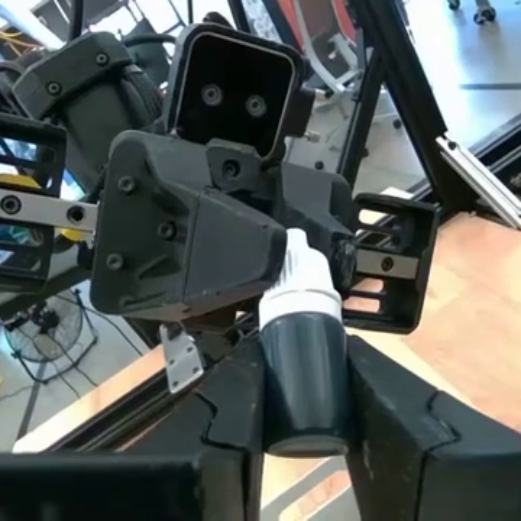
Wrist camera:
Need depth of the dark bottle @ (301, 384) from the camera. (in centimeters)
8.5 centimeters
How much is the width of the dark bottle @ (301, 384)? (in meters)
0.016 meters
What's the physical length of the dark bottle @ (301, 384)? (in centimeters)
5.1 centimeters
